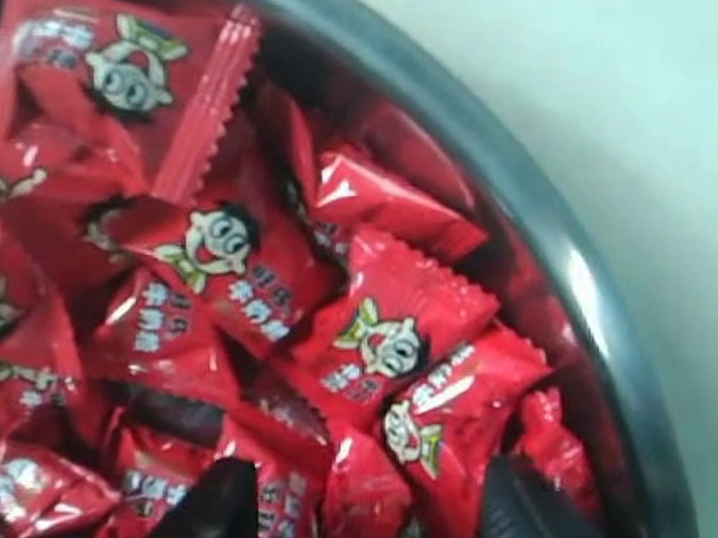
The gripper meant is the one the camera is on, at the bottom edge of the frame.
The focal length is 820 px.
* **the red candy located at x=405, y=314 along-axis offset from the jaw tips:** 2.8 cm
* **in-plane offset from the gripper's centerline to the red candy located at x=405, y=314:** 0.6 cm right; 2.0 cm up
